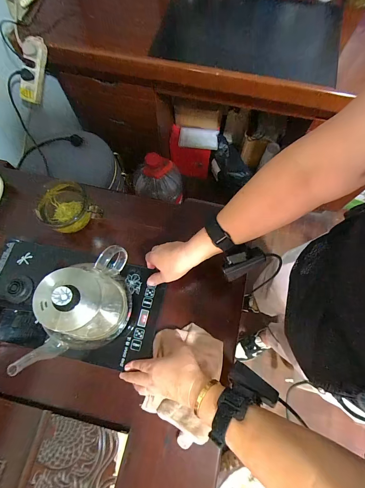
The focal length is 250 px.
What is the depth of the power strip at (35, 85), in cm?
73.6
